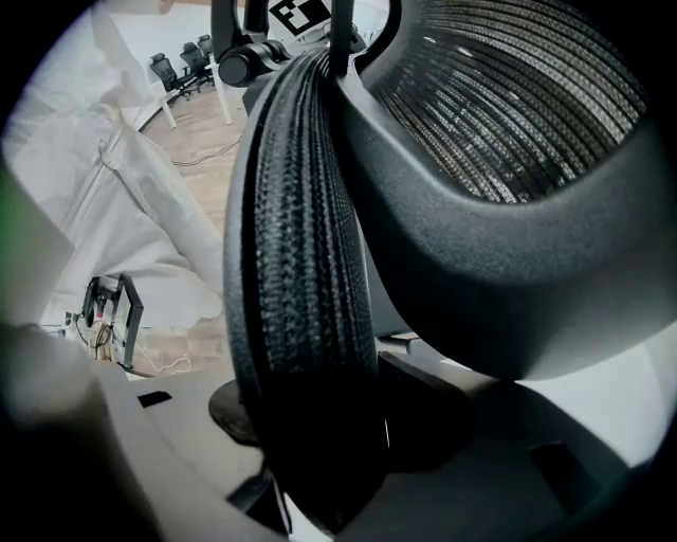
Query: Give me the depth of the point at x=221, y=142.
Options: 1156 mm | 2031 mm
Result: 1156 mm
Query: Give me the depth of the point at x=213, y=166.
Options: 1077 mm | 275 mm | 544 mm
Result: 1077 mm
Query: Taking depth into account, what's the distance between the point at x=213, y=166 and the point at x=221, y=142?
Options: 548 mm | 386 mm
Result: 386 mm
